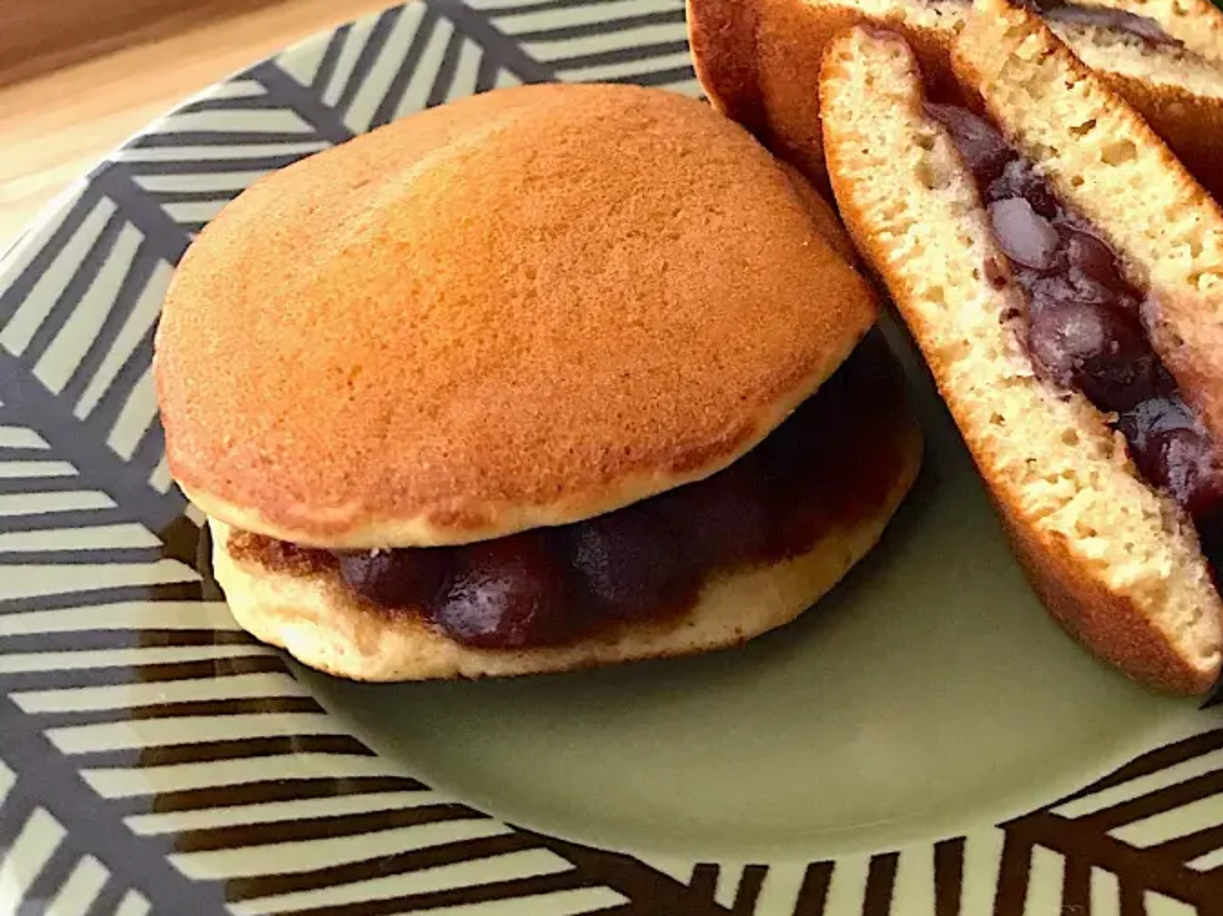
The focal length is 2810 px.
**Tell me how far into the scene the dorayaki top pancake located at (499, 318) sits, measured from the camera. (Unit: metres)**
That's 0.308 m.

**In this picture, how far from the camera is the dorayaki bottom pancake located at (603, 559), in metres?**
The depth is 0.306 m.

